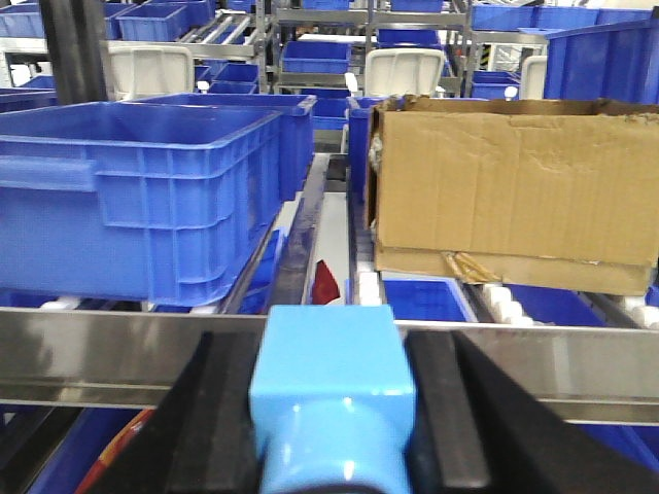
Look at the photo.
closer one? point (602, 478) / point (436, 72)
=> point (602, 478)
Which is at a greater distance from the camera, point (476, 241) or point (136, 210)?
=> point (476, 241)
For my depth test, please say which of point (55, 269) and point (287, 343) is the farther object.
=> point (55, 269)
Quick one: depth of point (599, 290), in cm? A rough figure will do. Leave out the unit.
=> 57
